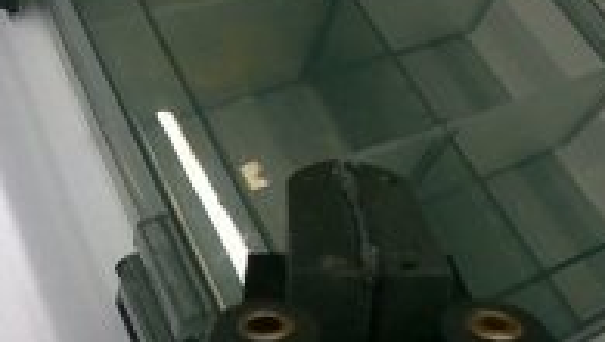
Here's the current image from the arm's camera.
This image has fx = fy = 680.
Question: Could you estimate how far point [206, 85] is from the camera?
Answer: 17.7 centimeters

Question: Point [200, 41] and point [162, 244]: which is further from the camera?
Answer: Point [200, 41]

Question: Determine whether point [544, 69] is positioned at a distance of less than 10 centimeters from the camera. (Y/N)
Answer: N

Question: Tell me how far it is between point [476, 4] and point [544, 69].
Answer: 2.9 centimeters

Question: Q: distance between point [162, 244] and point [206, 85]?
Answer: 6.7 centimeters

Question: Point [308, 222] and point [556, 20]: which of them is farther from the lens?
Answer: Point [556, 20]

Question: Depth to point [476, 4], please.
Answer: 21.1 centimeters

